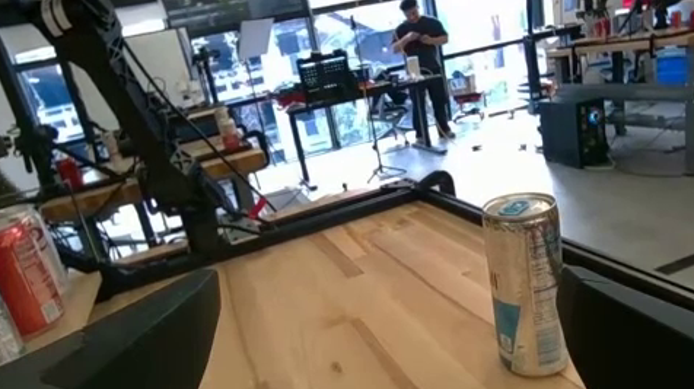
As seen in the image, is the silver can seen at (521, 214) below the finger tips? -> no
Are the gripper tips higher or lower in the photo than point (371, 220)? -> lower
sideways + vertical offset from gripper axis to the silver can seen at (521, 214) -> right 104 mm, down 57 mm
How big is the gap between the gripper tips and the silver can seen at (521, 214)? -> 241 mm
